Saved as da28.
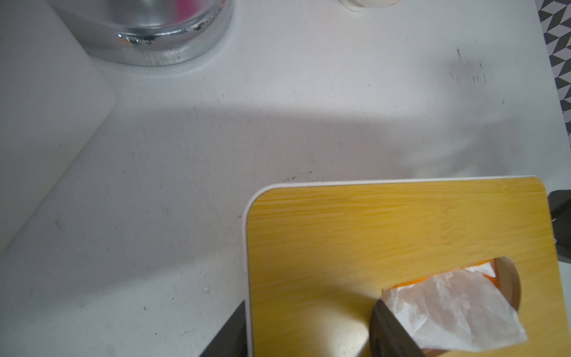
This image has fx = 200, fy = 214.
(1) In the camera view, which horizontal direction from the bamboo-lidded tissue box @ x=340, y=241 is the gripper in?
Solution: left
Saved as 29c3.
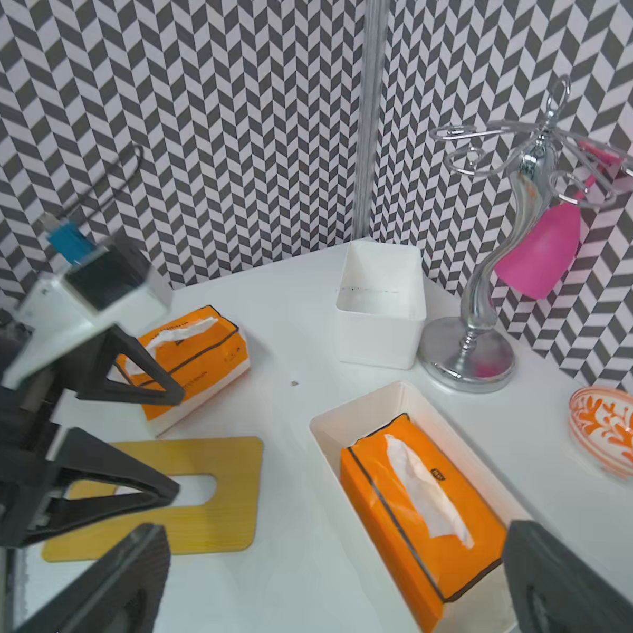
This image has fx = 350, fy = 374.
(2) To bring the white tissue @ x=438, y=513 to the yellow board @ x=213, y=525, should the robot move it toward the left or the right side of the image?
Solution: left
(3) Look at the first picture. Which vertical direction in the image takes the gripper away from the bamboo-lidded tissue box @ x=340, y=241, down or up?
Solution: down
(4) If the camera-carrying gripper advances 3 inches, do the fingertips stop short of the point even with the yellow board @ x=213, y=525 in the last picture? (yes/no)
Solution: yes
